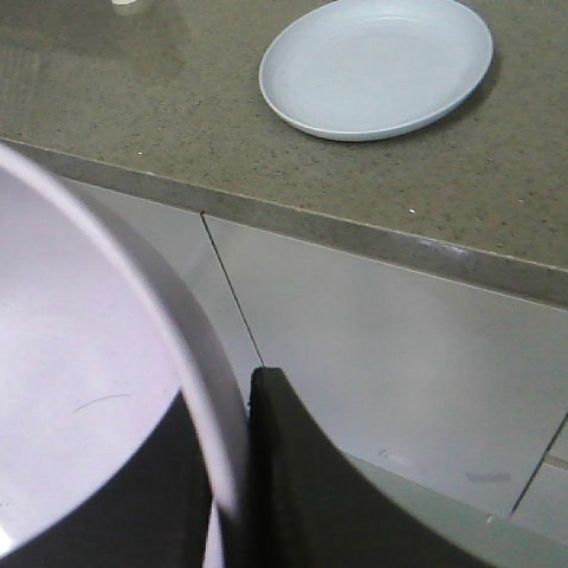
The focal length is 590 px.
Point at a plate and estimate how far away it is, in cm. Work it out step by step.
Location: (362, 70)
Edge pixels: (259, 70), (486, 70)
Span in pixels = 486 − 259 = 227 px
Actual span ≈ 22.1 cm
Depth = focal length × actual span / span in pixels = 590 × 22.1 / 227 = 57.4 cm
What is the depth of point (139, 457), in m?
0.082
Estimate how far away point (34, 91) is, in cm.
74.9
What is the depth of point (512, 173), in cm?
49.5
